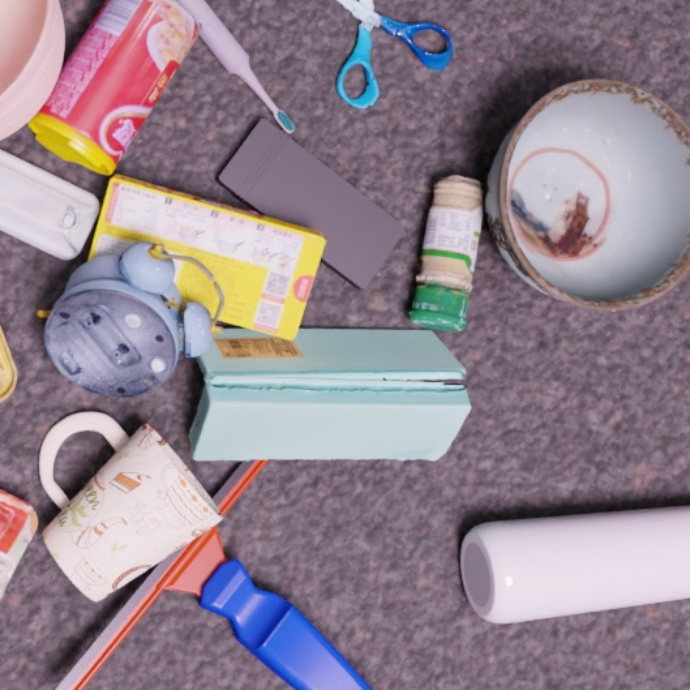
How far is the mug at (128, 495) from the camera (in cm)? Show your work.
Opposite edges: (58, 421), (156, 564)
Real span across the line of sight ≈ 11.5 cm
Span in pixels = sqrt((156 - 58)^2 + (564 - 421)^2) = 173 px
Focal length ≈ 1200 px
Depth = focal length * real span / span in pixels = 1200 * 11.5 / 173 = 79.8 cm
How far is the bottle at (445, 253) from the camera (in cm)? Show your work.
Opposite edges: (462, 175), (435, 330)
Real span across the line of sight ≈ 11.4 cm
Span in pixels = sqrt((462 - 435)^2 + (330 - 175)^2) = 157 px
Depth = focal length * real span / span in pixels = 1200 * 11.4 / 157 = 87.1 cm
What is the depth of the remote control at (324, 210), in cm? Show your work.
Opposite edges: (237, 148), (386, 261)
Real span across the line of sight ≈ 13.4 cm
Span in pixels = sqrt((386 - 237)^2 + (261 - 148)^2) = 187 px
Depth = focal length * real span / span in pixels = 1200 * 13.4 / 187 = 86.0 cm
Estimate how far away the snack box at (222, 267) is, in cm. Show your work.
Opposite edges: (96, 225), (312, 290)
Real span across the line of sight ≈ 15.4 cm
Span in pixels = sqrt((312 - 96)^2 + (290 - 225)^2) = 226 px
Depth = focal length * real span / span in pixels = 1200 * 15.4 / 226 = 81.8 cm
